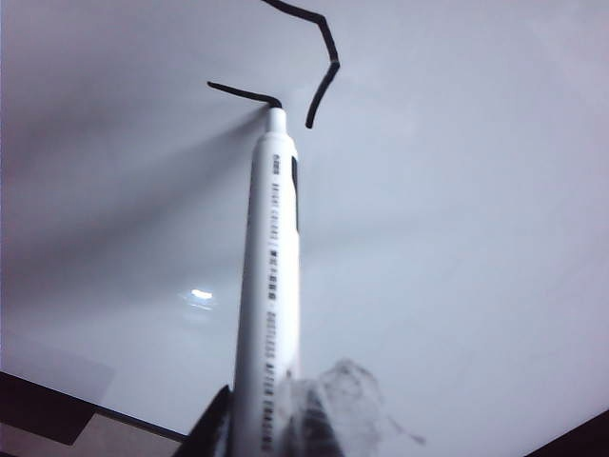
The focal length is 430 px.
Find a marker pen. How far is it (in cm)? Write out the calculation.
Position in the image: (268, 287)
Edge pixels: (242, 278), (299, 283)
Size in pixels = sqrt((299 - 242)**2 + (283 - 278)**2) = 57 px
Real size ~ 1.5 cm
Depth = focal length * real size / size in pixels = 430 * 1.5 / 57 = 11.3 cm
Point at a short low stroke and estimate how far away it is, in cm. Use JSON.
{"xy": [243, 92], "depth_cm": 16.1}
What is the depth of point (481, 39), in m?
0.133
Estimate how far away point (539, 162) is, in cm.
15.6
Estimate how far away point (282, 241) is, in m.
0.115
